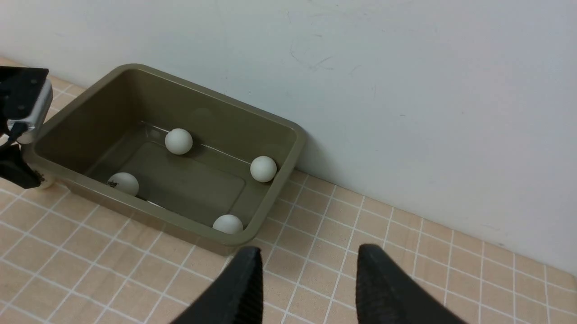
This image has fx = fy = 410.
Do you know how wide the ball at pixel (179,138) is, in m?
About 0.039m across.
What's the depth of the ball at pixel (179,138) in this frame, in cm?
I'd estimate 61.6cm.
